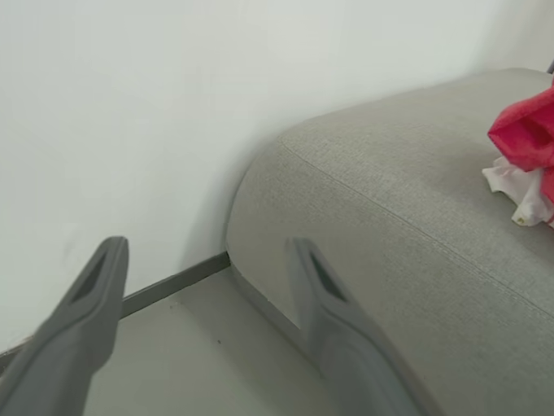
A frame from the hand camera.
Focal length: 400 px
Q1. Please report the distance between the lens and the surface at (489,146). (Unit: cm) Digits only.
A1. 55.5

Q2. Judging from the image, how far is the seat at (426,251) from the surface at (399,142) in cm? Digits only.
A2. 16.1

Q3. I'd like to know how much farther the seat at (426,251) is than the surface at (45,16) from where the camera is. (Unit: cm) Digits only.
A3. 12.5

Q4. Is the surface at (399,142) less than 90cm out from the lens?
A4. yes

Q5. Let me know the depth of the surface at (150,146). (Unit: cm) Digits only.
A5. 48.4

Q6. Give me the direct distance from the surface at (420,15) to the surface at (495,98). (Unit: cm) Digits only.
A6. 20.0

Q7. Let me check the distance from the surface at (489,146) to the surface at (45,16). (Unit: cm) Digits only.
A7. 53.8

